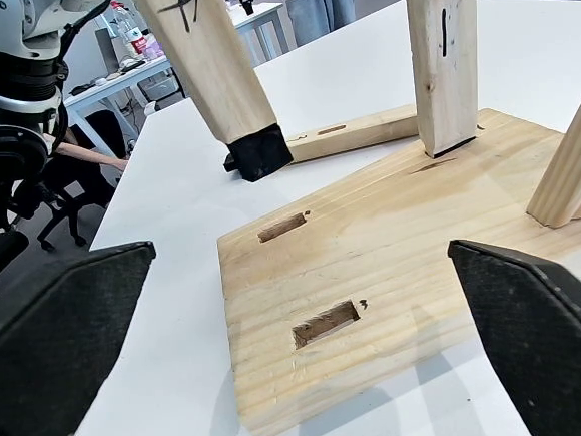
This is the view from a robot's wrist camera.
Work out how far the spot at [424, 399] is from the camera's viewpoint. Approx. 5.3 inches.
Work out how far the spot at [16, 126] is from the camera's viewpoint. Approx. 11.2 inches.
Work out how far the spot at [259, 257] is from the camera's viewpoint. Approx. 8.1 inches.
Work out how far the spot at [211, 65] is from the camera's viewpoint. Approx. 6.5 inches.
